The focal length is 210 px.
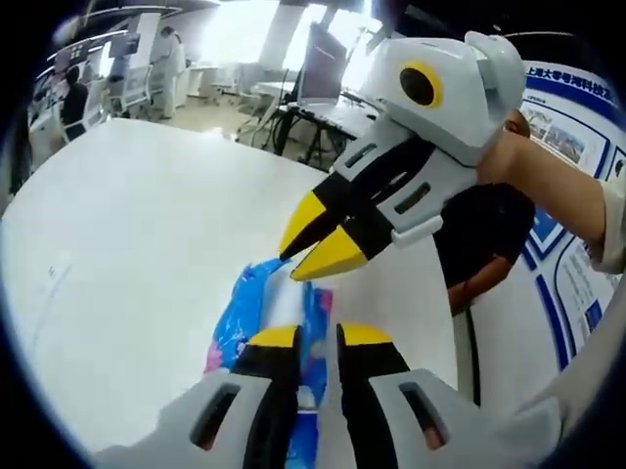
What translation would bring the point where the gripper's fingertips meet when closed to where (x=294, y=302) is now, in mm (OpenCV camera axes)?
(-18, 6, 35)

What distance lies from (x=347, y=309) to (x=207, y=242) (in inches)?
7.56

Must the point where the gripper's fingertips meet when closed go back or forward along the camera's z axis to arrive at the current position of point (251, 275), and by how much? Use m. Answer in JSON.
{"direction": "forward", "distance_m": 0.046}

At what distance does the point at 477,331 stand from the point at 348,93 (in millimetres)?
2078

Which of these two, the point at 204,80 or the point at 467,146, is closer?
the point at 467,146

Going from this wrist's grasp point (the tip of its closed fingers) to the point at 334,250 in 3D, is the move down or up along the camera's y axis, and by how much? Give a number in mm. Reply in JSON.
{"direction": "up", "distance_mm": 40}

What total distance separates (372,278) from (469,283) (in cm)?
51.7

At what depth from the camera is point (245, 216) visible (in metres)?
0.288

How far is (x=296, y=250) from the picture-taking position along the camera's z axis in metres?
0.138

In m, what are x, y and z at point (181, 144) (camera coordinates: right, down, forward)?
(-0.328, -0.208, 0.374)

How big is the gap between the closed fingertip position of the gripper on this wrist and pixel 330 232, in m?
0.054

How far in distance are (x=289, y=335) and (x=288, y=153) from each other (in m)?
2.312

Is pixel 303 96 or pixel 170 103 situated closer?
pixel 303 96

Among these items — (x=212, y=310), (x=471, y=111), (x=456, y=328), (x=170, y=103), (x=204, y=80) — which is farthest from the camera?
(x=204, y=80)

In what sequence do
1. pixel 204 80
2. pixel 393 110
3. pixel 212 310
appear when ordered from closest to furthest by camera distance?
pixel 393 110, pixel 212 310, pixel 204 80

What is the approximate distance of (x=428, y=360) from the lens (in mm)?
209

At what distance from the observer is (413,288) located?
294 millimetres

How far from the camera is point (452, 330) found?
0.832 ft

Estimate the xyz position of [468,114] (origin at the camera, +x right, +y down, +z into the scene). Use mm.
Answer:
(73, -58, 70)

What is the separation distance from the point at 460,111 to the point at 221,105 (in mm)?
4243

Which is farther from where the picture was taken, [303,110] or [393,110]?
[303,110]

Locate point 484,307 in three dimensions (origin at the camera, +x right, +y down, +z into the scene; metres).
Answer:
(1.333, 0.608, 1.202)

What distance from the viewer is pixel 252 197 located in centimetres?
32.1

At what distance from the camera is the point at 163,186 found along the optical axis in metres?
0.270

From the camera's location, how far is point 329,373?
0.173 metres

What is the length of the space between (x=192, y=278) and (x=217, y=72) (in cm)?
454.4

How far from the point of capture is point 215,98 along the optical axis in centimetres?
309.2
